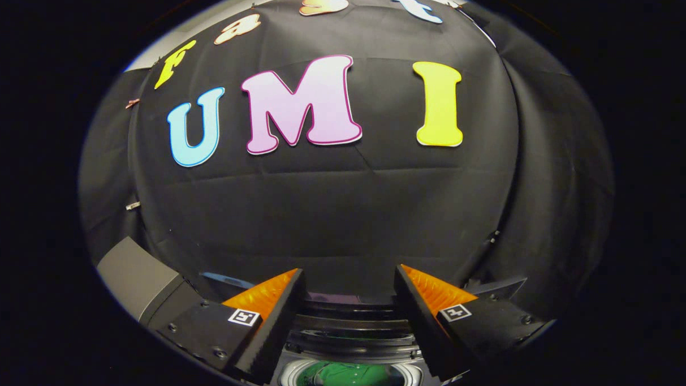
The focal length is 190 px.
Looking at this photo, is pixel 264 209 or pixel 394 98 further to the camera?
pixel 264 209

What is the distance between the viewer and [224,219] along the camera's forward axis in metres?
0.630

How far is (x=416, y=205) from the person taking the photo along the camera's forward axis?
0.582 meters

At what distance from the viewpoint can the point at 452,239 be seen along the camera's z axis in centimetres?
62.3

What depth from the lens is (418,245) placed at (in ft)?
2.091

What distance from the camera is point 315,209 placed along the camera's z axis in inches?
23.69

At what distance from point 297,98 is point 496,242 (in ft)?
3.337

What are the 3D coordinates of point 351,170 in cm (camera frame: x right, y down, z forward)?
(2.5, -7.9, 55.0)

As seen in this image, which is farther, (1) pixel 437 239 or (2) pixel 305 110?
(1) pixel 437 239

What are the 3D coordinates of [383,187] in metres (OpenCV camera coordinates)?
(0.124, -0.021, 0.565)

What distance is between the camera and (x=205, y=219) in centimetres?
63.4

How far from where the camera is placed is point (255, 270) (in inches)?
28.48

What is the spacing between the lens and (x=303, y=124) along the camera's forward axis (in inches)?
20.00

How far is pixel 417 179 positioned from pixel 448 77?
0.426m

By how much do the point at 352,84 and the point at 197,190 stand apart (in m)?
0.725

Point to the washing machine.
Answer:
(351, 348)

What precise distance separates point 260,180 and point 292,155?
5.94 inches

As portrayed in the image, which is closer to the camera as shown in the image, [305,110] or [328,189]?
[305,110]
